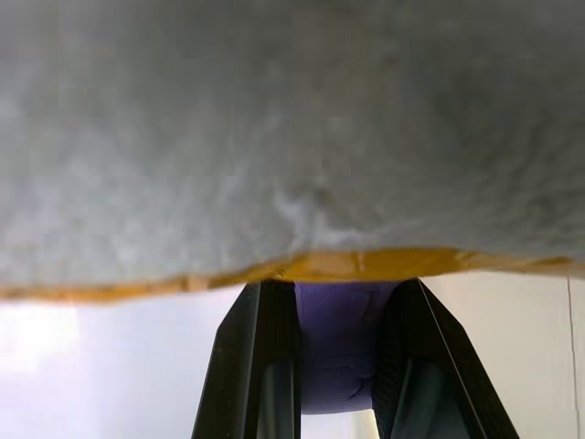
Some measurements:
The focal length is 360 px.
the purple grip at (338, 347) range from camera = 7 cm.
true distance the purple grip at (338, 347) to point (425, 309) = 2 cm.
point (430, 349) to point (334, 374) straight line = 2 cm.
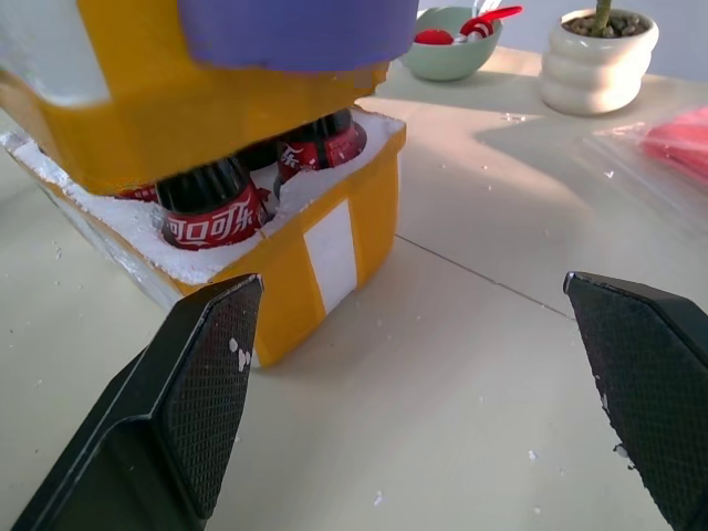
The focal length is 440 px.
point (178, 492) range from camera = 6 cm.
true distance point (584, 290) to the white pot at (597, 55) = 42 cm.
the green bowl at (455, 50) to point (527, 516) straight line = 46 cm.
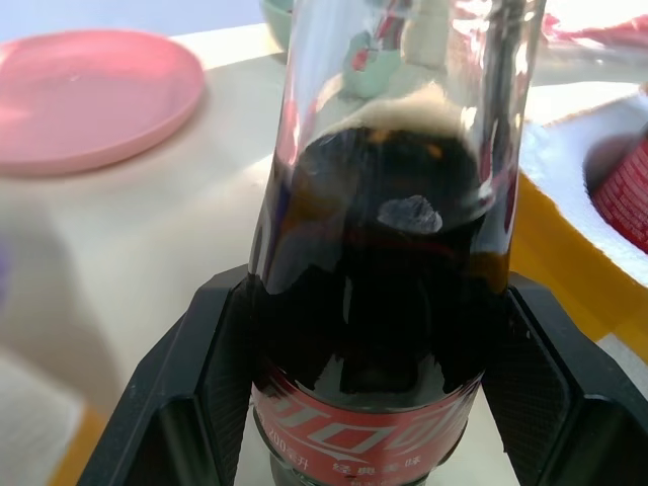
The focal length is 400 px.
point (213, 172) range from camera = 25 cm.
true distance point (248, 298) to point (349, 409) = 3 cm.
point (497, 316) to point (213, 172) straight line = 21 cm.
